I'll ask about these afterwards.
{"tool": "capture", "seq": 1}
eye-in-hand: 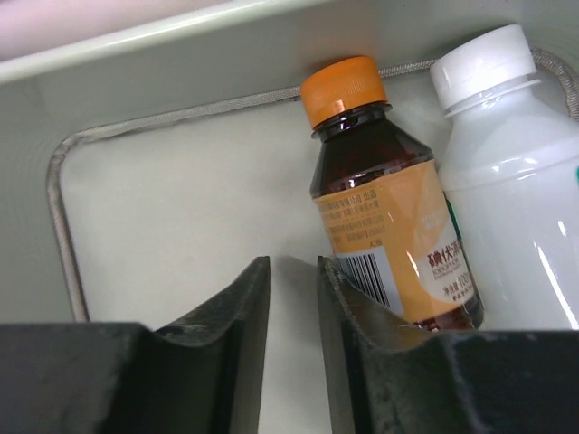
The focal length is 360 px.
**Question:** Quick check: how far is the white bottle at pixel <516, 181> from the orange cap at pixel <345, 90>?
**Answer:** 59 millimetres

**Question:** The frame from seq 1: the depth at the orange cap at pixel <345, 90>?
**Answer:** 116 millimetres

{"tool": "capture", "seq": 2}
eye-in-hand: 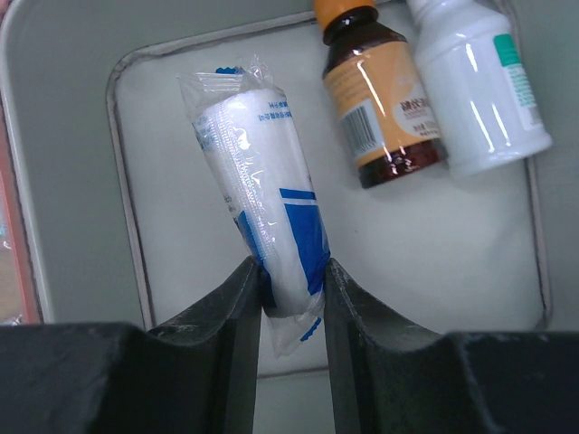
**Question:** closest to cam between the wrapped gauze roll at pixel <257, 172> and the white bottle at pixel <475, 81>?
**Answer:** the wrapped gauze roll

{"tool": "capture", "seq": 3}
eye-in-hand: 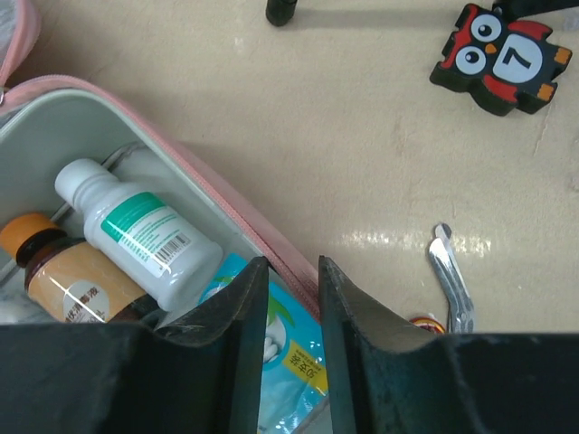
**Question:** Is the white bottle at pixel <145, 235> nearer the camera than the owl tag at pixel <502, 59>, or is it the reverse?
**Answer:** the white bottle

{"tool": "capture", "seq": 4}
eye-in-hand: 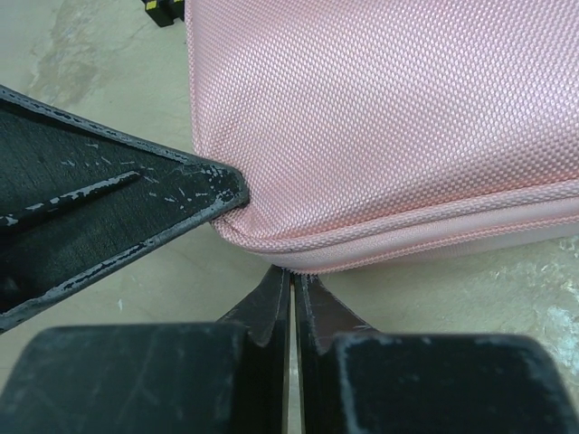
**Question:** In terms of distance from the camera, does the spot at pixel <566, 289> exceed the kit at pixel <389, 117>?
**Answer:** yes

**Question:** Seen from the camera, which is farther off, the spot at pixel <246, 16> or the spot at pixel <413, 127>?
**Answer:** the spot at pixel <246, 16>

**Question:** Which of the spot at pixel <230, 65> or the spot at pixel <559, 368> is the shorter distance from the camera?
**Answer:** the spot at pixel <230, 65>

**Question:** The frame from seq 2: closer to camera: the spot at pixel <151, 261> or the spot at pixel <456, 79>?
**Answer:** the spot at pixel <456, 79>

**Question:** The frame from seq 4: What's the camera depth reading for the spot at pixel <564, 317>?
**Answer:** 160 millimetres

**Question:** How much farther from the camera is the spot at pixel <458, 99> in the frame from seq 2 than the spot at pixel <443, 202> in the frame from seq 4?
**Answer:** 58 millimetres

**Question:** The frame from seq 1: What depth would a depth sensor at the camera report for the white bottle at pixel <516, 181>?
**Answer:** 104 millimetres

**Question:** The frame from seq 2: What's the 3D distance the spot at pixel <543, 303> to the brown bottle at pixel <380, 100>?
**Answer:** 149 millimetres

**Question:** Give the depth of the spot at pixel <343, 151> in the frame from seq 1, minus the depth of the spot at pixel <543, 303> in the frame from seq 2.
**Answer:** -84 millimetres

